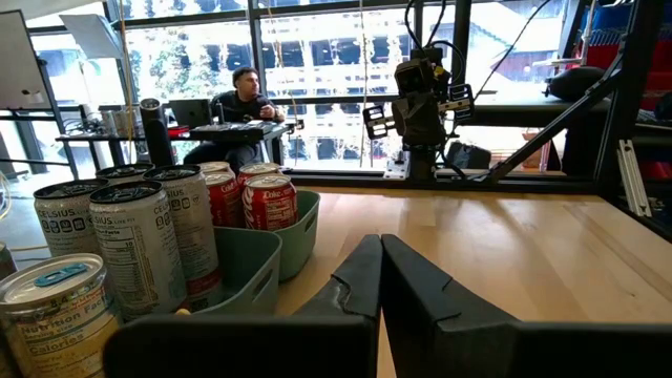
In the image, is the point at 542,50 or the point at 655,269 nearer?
the point at 655,269

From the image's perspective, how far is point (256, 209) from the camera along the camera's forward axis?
407mm

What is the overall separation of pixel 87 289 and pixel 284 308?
0.212m

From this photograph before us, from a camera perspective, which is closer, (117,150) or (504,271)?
(504,271)

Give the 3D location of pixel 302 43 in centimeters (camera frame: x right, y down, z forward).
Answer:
(-25.9, -107.3, 243.9)

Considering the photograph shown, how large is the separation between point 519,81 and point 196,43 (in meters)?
2.420

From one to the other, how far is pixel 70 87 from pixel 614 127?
11.886 feet

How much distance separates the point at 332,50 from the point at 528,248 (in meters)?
2.222

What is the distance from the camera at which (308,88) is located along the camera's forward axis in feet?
8.280

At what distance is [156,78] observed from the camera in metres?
2.755

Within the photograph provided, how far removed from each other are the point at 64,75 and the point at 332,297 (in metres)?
3.709

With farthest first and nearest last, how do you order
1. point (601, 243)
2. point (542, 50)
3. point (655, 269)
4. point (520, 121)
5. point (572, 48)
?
point (542, 50) → point (572, 48) → point (520, 121) → point (601, 243) → point (655, 269)

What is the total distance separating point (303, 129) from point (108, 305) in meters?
2.459

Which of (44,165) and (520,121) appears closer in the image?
(520,121)

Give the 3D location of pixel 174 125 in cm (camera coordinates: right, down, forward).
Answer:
(-103.5, -42.4, 213.3)

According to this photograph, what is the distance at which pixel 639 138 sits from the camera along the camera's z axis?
816 mm

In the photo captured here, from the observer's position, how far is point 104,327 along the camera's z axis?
23.4 cm

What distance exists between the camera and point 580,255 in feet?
1.580

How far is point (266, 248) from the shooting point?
0.388m

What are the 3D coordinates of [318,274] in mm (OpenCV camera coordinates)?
(-27, 110, 457)

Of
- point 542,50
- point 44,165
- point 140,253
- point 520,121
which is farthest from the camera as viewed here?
point 44,165

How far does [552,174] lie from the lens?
79.5 cm

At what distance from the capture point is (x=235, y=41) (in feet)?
8.361
